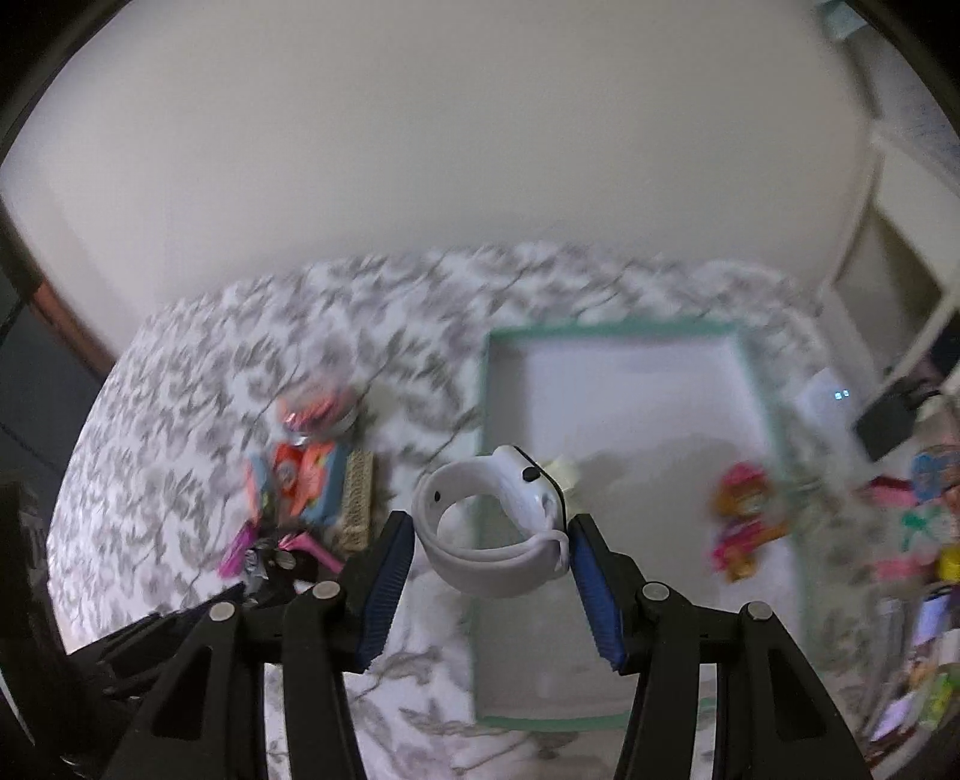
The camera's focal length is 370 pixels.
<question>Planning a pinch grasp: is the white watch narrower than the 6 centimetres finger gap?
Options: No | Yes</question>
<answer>Yes</answer>
